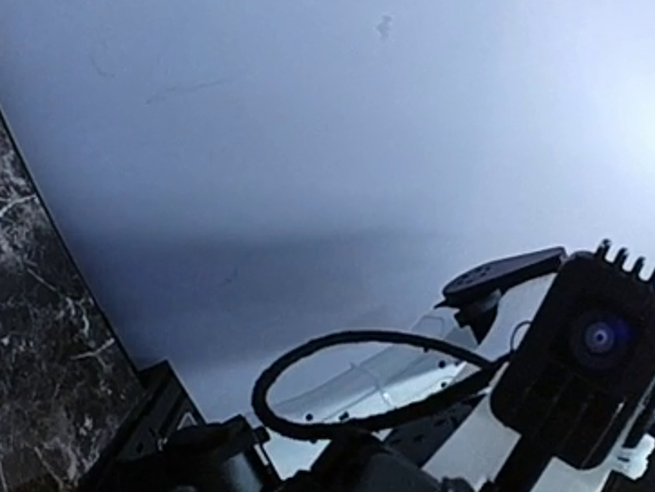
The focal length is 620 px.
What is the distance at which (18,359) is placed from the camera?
45.9cm

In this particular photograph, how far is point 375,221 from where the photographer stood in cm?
65.5

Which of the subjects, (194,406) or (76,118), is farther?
(194,406)

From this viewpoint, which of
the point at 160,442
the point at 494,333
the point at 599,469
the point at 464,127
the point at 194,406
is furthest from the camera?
the point at 194,406

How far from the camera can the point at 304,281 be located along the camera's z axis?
673 mm

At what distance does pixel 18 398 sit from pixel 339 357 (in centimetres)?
33.8

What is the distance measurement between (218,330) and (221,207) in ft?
0.463

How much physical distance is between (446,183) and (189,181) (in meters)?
0.273

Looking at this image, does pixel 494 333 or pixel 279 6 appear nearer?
pixel 494 333

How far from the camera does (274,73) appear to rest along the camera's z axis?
0.623m

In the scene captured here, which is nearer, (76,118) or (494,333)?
(494,333)

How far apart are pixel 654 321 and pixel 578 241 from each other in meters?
0.551

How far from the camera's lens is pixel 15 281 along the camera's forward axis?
494 millimetres

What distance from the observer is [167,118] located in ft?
2.094

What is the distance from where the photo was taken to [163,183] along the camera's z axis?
0.654m

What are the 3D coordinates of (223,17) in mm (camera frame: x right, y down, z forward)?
(-109, -238, 612)

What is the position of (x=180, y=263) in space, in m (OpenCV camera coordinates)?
(-0.162, 0.020, 0.674)

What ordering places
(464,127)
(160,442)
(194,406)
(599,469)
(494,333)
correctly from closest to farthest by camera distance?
(599,469) → (494,333) → (160,442) → (464,127) → (194,406)

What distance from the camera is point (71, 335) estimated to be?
1.792 ft

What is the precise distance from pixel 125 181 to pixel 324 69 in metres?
0.249

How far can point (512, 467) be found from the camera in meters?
0.154

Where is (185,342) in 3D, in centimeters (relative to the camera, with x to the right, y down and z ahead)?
(-16.2, 11.3, 69.7)

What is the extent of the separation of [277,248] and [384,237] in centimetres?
11.4
